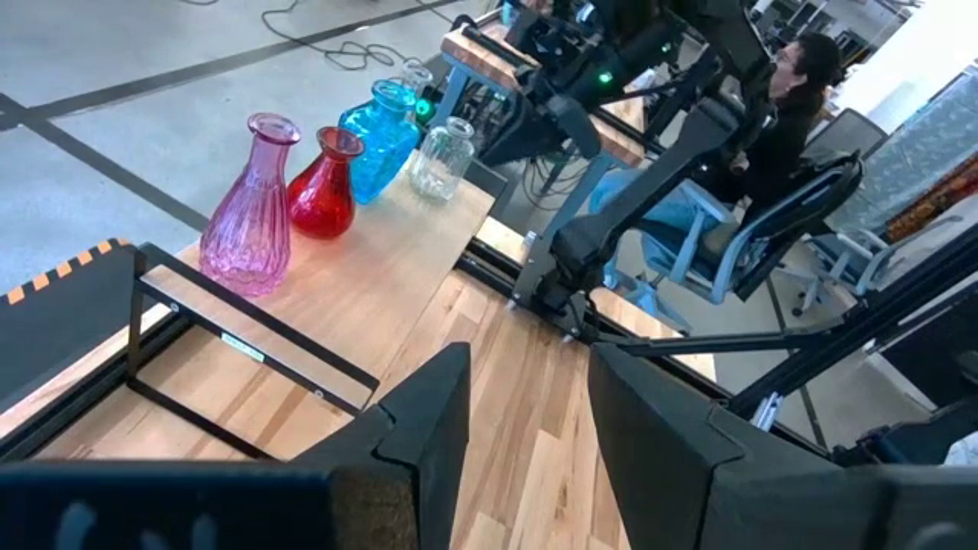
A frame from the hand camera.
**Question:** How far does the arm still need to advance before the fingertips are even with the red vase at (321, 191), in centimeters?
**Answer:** About 37.1 cm.

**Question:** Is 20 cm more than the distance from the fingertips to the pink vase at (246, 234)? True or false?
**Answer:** False.

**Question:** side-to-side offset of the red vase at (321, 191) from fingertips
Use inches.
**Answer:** 6.8 in left.

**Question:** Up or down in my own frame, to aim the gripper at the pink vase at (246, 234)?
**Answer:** Down.

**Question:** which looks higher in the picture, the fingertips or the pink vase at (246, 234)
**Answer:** The pink vase at (246, 234).

